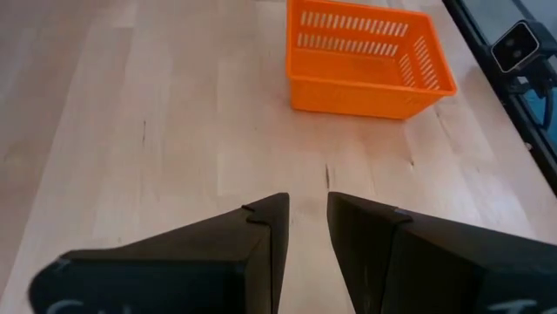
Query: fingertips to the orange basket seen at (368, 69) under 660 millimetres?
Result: Yes
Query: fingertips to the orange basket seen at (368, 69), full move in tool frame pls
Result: Right by 94 millimetres, up by 42 millimetres, forward by 257 millimetres
